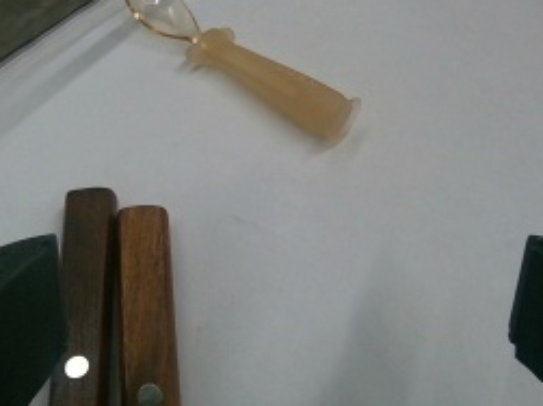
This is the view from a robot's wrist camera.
**Which has the larger distance to the camera, the spot at pixel (379, 402) or the amber plastic spoon near (262, 70)?
A: the amber plastic spoon near (262, 70) B: the spot at pixel (379, 402)**
A: the amber plastic spoon near (262, 70)

**Which has the larger distance to the camera, the spot at pixel (280, 391) or the spot at pixel (262, 184)?
A: the spot at pixel (280, 391) B: the spot at pixel (262, 184)**
B: the spot at pixel (262, 184)

**Which has the larger distance to the camera, the spot at pixel (435, 299) or the spot at pixel (135, 277)?
A: the spot at pixel (435, 299) B: the spot at pixel (135, 277)**
A: the spot at pixel (435, 299)

**Which has the larger distance to the camera, the spot at pixel (446, 78) or the spot at pixel (507, 206)?
A: the spot at pixel (446, 78) B: the spot at pixel (507, 206)**
A: the spot at pixel (446, 78)

**how far the amber plastic spoon near (262, 70) from the spot at pixel (379, 402)
A: 267 millimeters B: 136 millimeters C: 1025 millimeters D: 523 millimeters**
B: 136 millimeters

